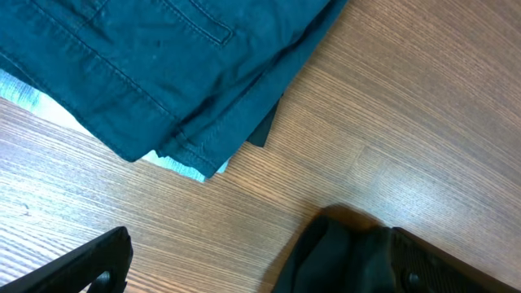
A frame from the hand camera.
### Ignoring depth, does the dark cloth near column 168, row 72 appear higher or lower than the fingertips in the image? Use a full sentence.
The dark cloth near column 168, row 72 is higher in the image.

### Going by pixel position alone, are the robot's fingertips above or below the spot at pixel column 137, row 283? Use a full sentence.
In the shot, the robot's fingertips are above the spot at pixel column 137, row 283.

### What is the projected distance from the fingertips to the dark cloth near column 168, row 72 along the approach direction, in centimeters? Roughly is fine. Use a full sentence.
Depth-wise, along the approach, the dark cloth near column 168, row 72 lies in front of the fingers by 9 centimeters.

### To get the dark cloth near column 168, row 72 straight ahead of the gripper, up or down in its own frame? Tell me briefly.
Move the gripper up.

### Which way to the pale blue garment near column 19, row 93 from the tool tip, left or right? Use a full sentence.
In this image, the pale blue garment near column 19, row 93 sits on the gripper's left.

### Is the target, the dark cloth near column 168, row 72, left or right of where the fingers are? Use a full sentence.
From the hand's current position, the dark cloth near column 168, row 72 is to the left.

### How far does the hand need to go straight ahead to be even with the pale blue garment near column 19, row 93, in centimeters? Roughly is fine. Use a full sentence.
Projected onto the approach axis, the distance from the fingertips to the pale blue garment near column 19, row 93 comes to 13 centimeters.

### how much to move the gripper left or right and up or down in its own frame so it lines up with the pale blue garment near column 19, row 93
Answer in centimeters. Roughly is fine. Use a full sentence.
The gripper should go 18 centimeters to the left and 2 centimeters up.

